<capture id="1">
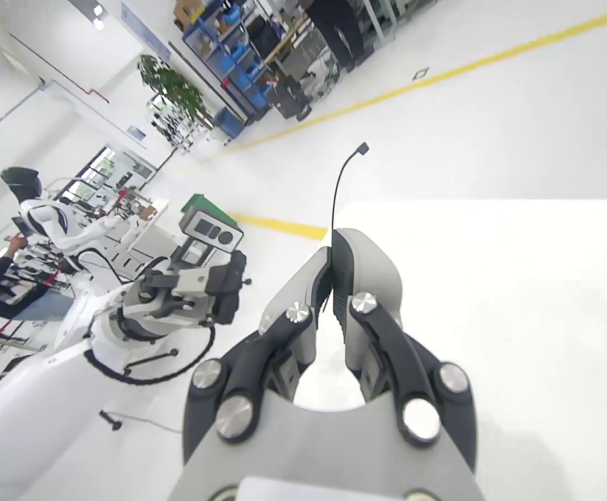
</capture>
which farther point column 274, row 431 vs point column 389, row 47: Point column 389, row 47
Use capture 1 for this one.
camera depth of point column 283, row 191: 2.4 meters
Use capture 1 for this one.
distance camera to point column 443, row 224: 0.4 meters
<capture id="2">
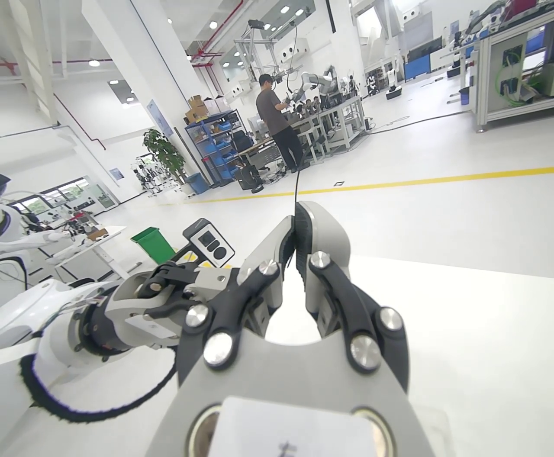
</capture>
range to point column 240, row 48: 3.5 meters
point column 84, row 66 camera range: 4.9 meters
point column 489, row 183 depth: 1.5 meters
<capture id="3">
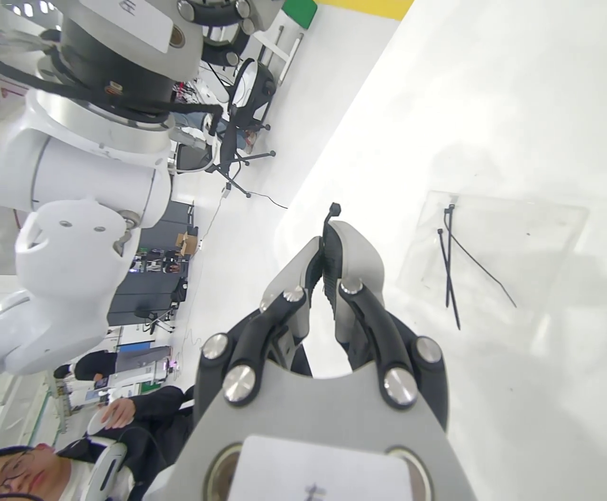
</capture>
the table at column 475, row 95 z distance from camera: 0.2 meters
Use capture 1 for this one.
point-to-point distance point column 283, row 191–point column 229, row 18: 3.4 meters
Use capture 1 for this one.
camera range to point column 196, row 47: 4.0 meters
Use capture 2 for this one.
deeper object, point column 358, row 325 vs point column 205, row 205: Point column 205, row 205
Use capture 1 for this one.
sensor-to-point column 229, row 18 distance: 3.8 meters
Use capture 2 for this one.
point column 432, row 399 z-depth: 0.2 meters
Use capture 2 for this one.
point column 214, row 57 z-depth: 6.0 meters
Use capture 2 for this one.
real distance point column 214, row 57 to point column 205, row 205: 5.2 meters
